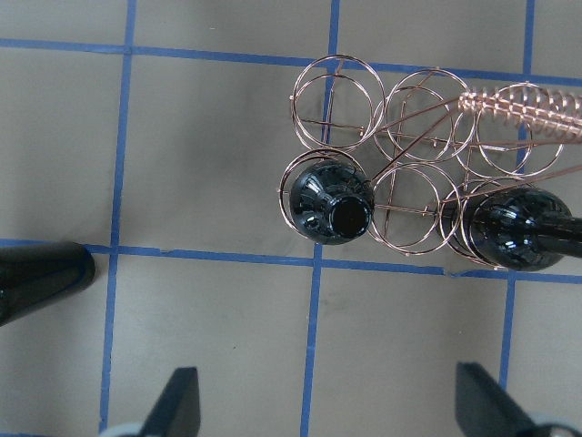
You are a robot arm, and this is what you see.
Could you estimate how far the spot at column 58, row 101 is from the camera? Use metres.
0.503 m.
Let me check the distance from the spot at column 277, row 87 to the spot at column 81, row 357. Use metres.
0.403 m.
What distance separates the spot at column 111, row 240 from the camera? Use metres.
0.509 m.
Camera distance of the spot at column 178, row 312? Use metres.
0.512 m.
I'd like the distance from the camera to the spot at column 499, row 396. Use metres.
0.119 m.
